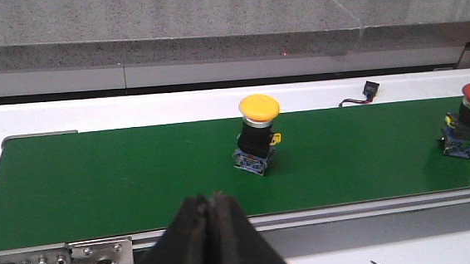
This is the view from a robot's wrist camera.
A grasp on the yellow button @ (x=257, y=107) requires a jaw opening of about 3.7 cm.
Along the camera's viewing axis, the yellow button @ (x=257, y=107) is 37.7 cm out.
